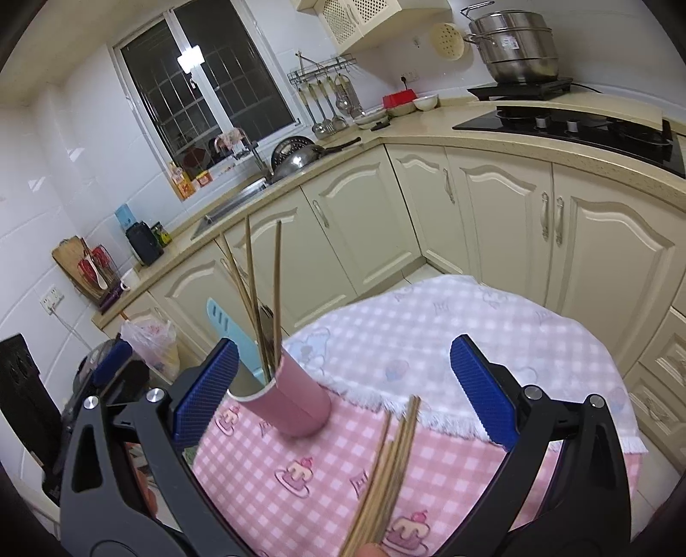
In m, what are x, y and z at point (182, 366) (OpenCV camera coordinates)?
(-0.904, 0.567, 1.193)

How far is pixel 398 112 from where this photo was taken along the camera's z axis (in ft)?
4.653

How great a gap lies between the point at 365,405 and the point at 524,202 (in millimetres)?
659

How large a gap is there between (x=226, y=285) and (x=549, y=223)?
1.241 metres

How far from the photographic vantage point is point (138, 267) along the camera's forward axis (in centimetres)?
123.9

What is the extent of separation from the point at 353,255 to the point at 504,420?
4.104ft

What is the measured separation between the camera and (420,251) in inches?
57.41

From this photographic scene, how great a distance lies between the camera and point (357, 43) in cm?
113.6

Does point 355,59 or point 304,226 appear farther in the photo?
point 355,59

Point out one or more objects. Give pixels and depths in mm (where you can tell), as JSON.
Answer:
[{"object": "pink cup", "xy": [291, 398], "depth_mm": 243}, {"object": "white checked cloth", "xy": [450, 334]}, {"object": "loose chopsticks", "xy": [390, 462], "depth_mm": 208}]

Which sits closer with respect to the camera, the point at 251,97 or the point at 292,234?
the point at 292,234

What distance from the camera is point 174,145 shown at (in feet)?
4.252

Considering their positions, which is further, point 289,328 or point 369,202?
point 289,328

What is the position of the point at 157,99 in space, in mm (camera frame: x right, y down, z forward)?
(-1193, -1045, 1110)

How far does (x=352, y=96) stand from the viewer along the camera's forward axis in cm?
148.4

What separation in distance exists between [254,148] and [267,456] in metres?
1.441

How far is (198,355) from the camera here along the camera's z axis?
1.199m

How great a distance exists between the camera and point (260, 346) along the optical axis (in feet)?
0.867
